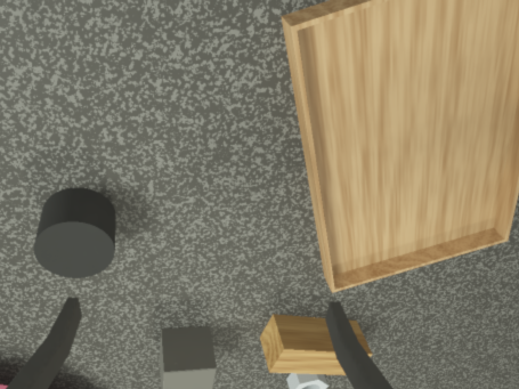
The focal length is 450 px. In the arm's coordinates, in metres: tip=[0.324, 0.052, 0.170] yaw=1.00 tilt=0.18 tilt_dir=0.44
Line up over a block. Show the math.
Block: at (186, 363)
Going straight down, the gripper lands at: (182, 173)
Error right in the picture ≈ -0.001 m
Error up in the picture ≈ -0.123 m
Picture right, in the arm's axes = (cos(yaw), sin(yaw)) = (cos(1.00), sin(1.00)) = (0.540, 0.841)
Picture up, in the arm's axes = (-sin(yaw), cos(yaw)) = (-0.841, 0.540)
Move = error right · picture right + error up · picture up = -0.001 · (0.540, 0.841) + (-0.123) · (-0.841, 0.540) = (0.103, -0.067) m
New position = tip + move = (0.324, 0.052) + (0.103, -0.067) = (0.427, -0.015) m
Length of the move = √(0.103² + (-0.067)²) = 0.123 m
Lined up before the move (within 0.02 m)? 0.123 ≥ 0.02, so no
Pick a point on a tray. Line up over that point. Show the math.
Tray: at (415, 124)
Going straight down, the gripper lands at: (182, 173)
Error right in the picture ≈ 0.115 m
Error up in the picture ≈ 0.023 m
Picture right, in the arm's axes = (cos(yaw), sin(yaw)) = (cos(1.00), sin(1.00)) = (0.540, 0.841)
Picture up, in the arm's axes = (-sin(yaw), cos(yaw)) = (-0.841, 0.540)
Move = error right · picture right + error up · picture up = 0.115 · (0.540, 0.841) + 0.023 · (-0.841, 0.540) = (0.043, 0.109) m
New position = tip + move = (0.324, 0.052) + (0.043, 0.109) = (0.367, 0.161) m
Length of the move = √(0.043² + 0.109²) = 0.117 m
Lined up before the move (within 0.02 m)? 0.117 ≥ 0.02, so no
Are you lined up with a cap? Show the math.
Cap: at (75, 233)
Going straight down, the gripper lands at: (182, 173)
Error right in the picture ≈ -0.050 m
Error up in the picture ≈ -0.011 m
Picture right, in the arm's axes = (cos(yaw), sin(yaw)) = (cos(1.00), sin(1.00)) = (0.540, 0.841)
Picture up, in the arm's axes = (-sin(yaw), cos(yaw)) = (-0.841, 0.540)
Move = error right · picture right + error up · picture up = -0.050 · (0.540, 0.841) + (-0.011) · (-0.841, 0.540) = (-0.018, -0.048) m
New position = tip + move = (0.324, 0.052) + (-0.018, -0.048) = (0.306, 0.004) m
Length of the move = √((-0.018)² + (-0.048)²) = 0.051 m
Lined up (within 0.02 m)? 0.051 ≥ 0.02, so no
